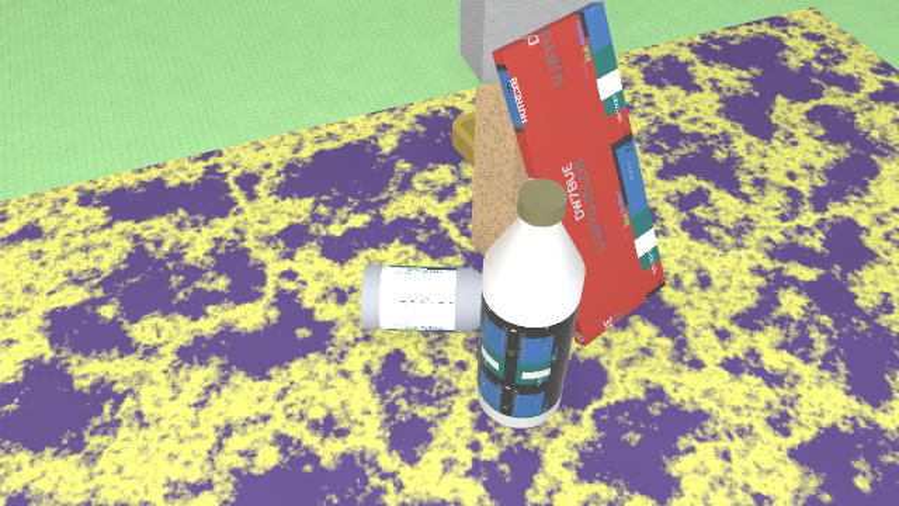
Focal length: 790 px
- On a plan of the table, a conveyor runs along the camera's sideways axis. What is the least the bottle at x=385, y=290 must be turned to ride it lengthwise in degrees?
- 2 deg
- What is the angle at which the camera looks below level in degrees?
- 48 deg
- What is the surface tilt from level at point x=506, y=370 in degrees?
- 90 deg
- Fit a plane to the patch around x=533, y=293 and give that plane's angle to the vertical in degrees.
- 26 deg
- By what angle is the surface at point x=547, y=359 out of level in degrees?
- 90 deg
